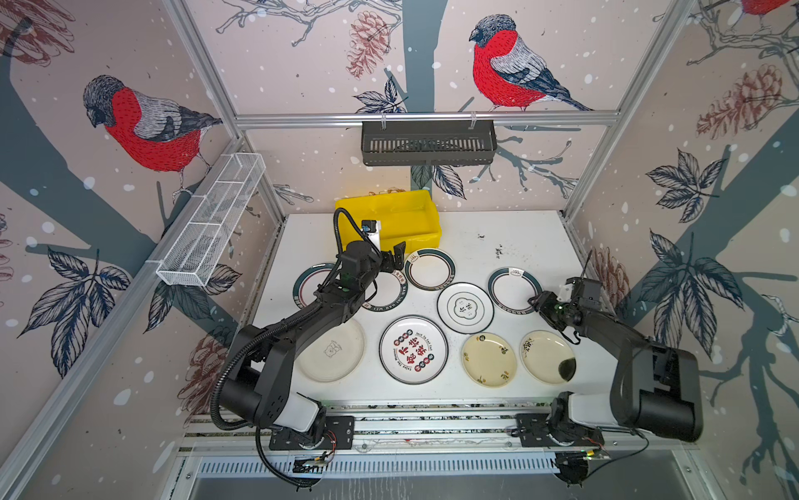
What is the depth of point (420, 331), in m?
0.92
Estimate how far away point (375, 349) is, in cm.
88.8
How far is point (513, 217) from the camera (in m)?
1.25
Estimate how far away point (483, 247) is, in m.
1.14
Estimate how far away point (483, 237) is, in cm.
117.8
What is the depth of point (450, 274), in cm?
104.8
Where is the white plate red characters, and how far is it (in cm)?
(413, 349), 88.0 cm
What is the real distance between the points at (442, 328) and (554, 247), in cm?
55.5
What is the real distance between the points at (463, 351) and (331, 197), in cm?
78.1
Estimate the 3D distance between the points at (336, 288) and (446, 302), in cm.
43.1
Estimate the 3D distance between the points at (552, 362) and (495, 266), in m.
0.36
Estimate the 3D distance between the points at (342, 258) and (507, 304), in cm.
58.7
